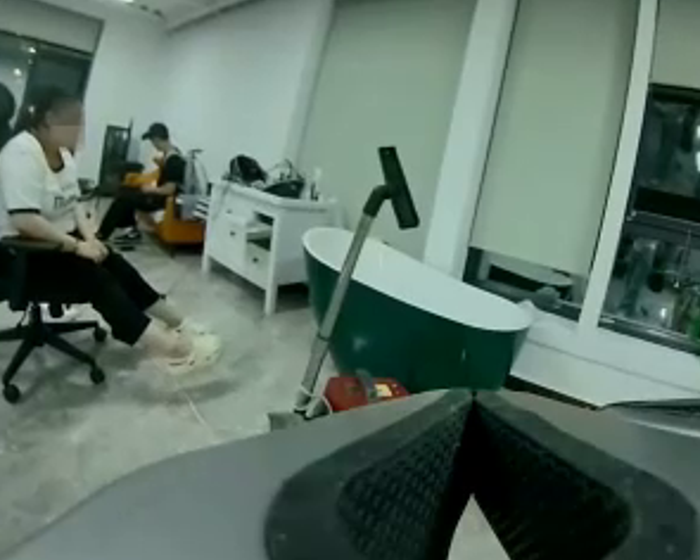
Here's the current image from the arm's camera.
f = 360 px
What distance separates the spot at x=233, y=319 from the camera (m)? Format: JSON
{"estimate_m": 2.4}
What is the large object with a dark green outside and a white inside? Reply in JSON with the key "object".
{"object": "bathtub"}
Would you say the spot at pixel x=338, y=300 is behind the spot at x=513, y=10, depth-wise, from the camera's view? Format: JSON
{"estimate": false}
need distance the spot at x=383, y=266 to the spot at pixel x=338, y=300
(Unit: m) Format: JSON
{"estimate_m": 1.3}
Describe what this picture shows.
Two people sit on the left side of a pale room with a green and white bathtub, a white cabinet, a pole with a dark flat head and windows with blinds, seen from behind a dark gripper.
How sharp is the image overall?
It is rather soft and blurry, with little fine detail.
